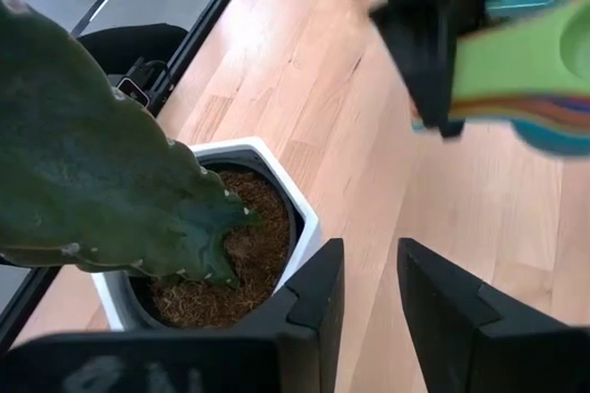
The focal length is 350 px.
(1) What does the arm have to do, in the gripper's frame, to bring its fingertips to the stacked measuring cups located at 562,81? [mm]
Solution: right: 101, up: 47 and forward: 89
